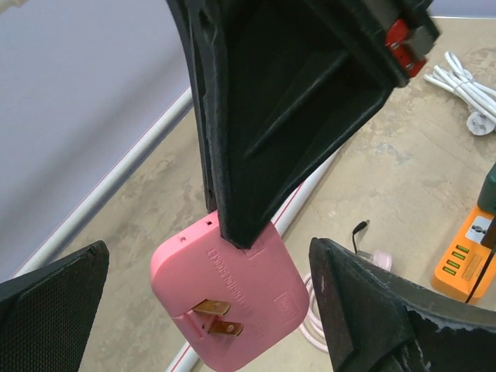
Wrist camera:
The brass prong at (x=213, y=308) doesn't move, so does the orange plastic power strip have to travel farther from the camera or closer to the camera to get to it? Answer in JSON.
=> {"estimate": "closer"}
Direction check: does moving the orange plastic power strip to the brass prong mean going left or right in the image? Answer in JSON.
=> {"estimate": "left"}
